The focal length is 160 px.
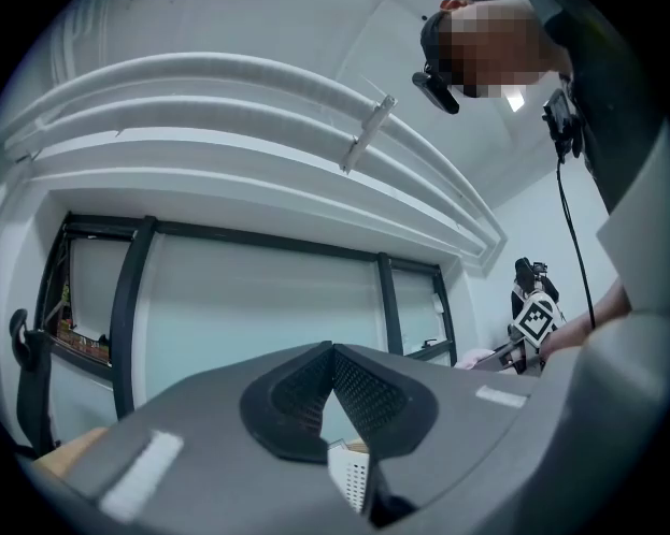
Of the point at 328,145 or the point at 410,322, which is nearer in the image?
the point at 328,145

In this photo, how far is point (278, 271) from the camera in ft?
3.331

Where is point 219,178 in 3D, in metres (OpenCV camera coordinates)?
(-0.585, -0.454, 0.657)

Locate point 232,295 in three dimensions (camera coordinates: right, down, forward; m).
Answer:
(-0.590, 0.167, 0.838)

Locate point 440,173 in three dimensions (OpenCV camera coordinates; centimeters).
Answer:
(64.6, -57.1, 81.0)

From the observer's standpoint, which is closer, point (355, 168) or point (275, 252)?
point (355, 168)

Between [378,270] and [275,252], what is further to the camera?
[378,270]

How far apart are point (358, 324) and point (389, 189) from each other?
39.75 inches

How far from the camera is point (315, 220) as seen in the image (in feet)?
2.897

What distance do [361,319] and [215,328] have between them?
959 millimetres

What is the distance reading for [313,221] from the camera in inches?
35.19

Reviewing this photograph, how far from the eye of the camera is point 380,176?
84.7cm

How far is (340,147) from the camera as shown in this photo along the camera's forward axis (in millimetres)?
683

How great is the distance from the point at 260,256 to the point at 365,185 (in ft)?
2.657

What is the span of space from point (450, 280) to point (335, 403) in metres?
1.672

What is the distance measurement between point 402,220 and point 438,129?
1.698 m

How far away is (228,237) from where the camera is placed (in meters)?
0.879

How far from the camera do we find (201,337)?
68.3 cm

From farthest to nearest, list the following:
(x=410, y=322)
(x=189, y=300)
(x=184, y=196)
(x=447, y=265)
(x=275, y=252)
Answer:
(x=447, y=265) > (x=410, y=322) > (x=275, y=252) > (x=189, y=300) > (x=184, y=196)

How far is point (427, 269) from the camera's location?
1.623 meters

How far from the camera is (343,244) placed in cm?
118.4

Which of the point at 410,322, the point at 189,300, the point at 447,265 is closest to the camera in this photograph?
the point at 189,300

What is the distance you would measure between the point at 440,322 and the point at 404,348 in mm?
706
